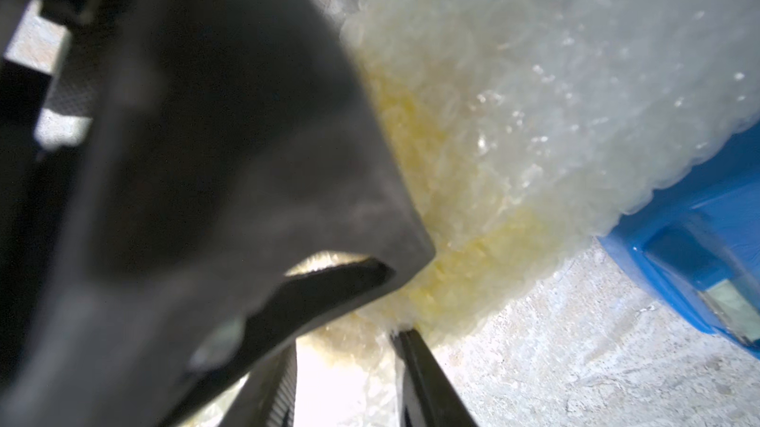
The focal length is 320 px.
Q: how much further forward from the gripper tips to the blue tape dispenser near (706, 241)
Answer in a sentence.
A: The forward offset of the blue tape dispenser near (706, 241) from the gripper's fingertips along the gripper's axis is 1.9 centimeters.
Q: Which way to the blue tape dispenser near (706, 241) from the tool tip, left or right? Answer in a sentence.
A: Measured against the claw, the blue tape dispenser near (706, 241) lies right.
